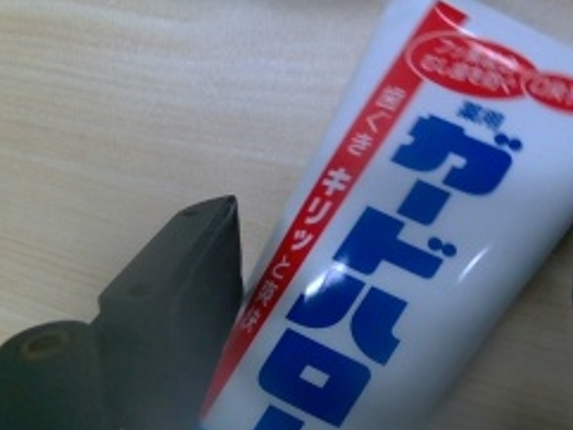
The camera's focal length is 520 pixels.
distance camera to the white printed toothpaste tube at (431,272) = 4 in
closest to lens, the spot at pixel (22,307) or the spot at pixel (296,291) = the spot at pixel (296,291)
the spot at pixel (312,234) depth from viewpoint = 4 in
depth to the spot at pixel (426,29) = 4 in
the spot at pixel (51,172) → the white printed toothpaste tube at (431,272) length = 4 in
